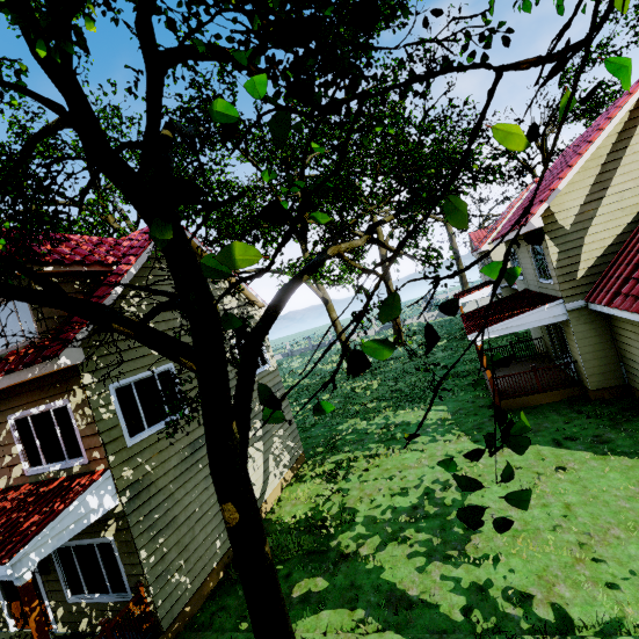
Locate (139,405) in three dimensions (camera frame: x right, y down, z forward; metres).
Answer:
(-4.14, 1.98, 8.60)

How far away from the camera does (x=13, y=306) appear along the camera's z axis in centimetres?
788

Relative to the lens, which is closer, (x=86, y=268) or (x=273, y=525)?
(x=86, y=268)

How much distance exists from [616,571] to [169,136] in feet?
32.9

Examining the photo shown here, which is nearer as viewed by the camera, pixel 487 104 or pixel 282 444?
pixel 487 104

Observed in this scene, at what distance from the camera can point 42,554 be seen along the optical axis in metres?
6.13

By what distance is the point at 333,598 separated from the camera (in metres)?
7.64

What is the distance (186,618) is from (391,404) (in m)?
12.6

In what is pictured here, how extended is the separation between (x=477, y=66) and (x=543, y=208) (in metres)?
13.0

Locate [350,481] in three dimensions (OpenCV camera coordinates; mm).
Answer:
(1017, 5299, 12188)

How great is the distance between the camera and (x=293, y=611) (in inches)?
301

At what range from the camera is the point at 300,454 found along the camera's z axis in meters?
14.9

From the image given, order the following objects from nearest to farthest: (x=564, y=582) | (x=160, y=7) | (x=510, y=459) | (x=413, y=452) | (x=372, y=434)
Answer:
1. (x=160, y=7)
2. (x=564, y=582)
3. (x=510, y=459)
4. (x=413, y=452)
5. (x=372, y=434)

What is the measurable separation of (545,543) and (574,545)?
485mm

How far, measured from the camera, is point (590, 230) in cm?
1184

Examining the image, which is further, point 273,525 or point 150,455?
point 273,525

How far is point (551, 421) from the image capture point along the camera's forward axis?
471 inches

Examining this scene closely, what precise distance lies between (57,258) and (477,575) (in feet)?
34.7

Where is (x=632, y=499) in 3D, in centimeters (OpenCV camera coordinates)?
(650, 373, 774)

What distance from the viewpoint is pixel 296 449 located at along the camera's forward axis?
14.6 meters

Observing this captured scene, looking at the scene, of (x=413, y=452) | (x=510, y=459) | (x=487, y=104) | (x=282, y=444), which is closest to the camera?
(x=487, y=104)

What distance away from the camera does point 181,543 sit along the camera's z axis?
28.2 ft

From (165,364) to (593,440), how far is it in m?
11.7
